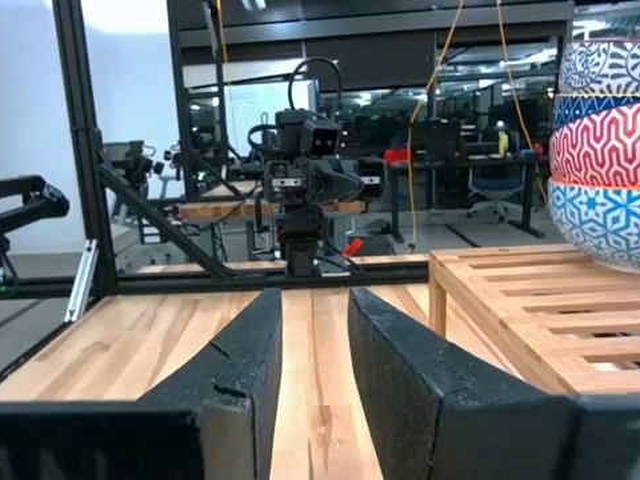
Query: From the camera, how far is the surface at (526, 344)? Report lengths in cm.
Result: 20.9 cm
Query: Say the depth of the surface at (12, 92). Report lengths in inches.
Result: 143.6 in
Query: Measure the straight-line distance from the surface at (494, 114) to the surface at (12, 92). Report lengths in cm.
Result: 463.5 cm
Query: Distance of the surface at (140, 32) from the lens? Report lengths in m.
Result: 3.845 m
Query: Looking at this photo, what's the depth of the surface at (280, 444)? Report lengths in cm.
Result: 38.5 cm
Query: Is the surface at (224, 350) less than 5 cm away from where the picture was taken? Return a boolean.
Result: false
